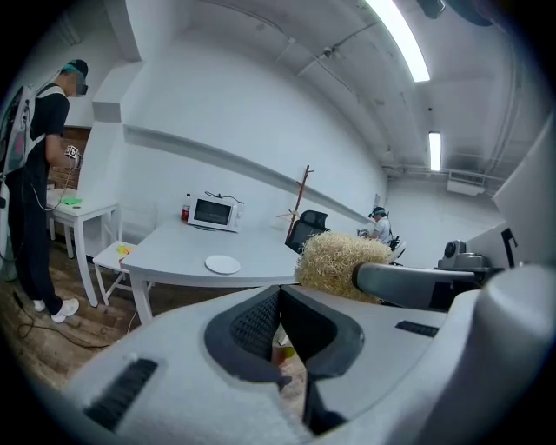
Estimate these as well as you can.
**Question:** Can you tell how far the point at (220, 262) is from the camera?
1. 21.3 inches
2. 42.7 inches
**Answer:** 1.

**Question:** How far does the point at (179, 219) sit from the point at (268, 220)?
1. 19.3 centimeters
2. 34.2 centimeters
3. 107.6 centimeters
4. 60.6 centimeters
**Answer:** 3.

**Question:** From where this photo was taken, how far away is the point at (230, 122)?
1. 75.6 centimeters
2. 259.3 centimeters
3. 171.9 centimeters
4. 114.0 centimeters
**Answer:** 4.

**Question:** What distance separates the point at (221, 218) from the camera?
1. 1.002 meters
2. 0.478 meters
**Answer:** 1.

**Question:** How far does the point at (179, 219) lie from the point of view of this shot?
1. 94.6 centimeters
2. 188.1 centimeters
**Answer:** 1.

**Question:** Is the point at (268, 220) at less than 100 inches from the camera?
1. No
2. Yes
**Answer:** 2.

